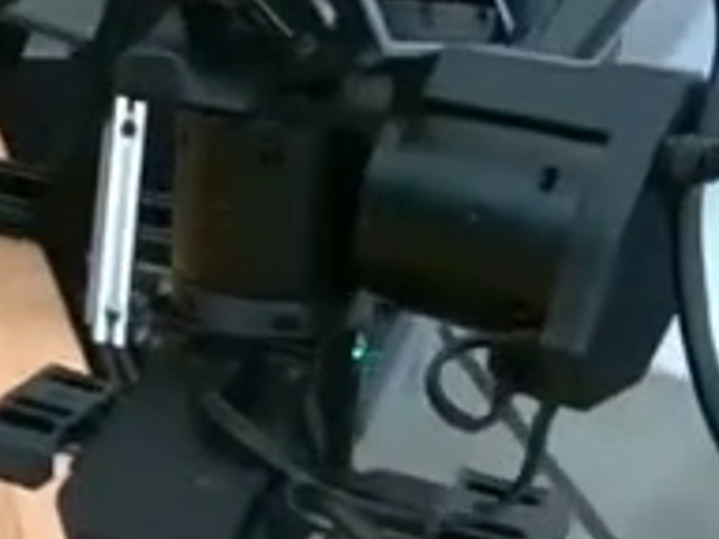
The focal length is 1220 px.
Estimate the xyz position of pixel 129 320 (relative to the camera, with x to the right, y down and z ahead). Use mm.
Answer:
(-143, 31, 743)

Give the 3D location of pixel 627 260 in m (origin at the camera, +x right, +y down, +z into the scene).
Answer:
(0.056, -0.001, 0.280)

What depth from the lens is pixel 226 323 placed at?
12.71 inches

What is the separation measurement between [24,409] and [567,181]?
0.186 m

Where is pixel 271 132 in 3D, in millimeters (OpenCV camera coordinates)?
(-23, -33, 310)

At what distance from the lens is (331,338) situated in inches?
13.01

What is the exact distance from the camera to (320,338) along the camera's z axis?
32.8cm

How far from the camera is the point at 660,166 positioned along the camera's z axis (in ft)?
0.933

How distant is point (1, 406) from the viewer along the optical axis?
0.375 meters

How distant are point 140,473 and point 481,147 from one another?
0.375 feet

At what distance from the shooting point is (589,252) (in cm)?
27.5

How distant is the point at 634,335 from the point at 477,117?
6.2cm

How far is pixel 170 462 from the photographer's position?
307mm

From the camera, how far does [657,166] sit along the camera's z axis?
28.4cm

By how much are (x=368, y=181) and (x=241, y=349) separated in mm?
59

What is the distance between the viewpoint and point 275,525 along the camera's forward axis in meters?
0.306
